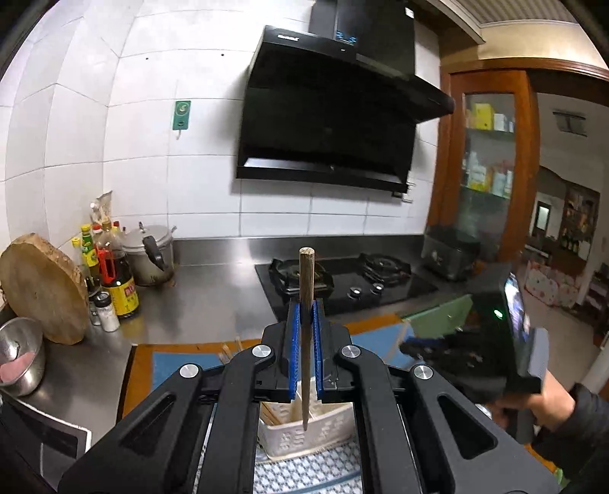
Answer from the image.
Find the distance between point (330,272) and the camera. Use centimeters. around 105.1 cm
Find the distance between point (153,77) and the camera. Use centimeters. around 63.3 cm
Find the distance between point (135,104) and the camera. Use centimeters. around 64.8 cm
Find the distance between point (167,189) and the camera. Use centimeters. around 84.0 cm
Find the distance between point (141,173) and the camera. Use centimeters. around 77.0 cm
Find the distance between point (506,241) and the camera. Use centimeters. around 92.9 cm
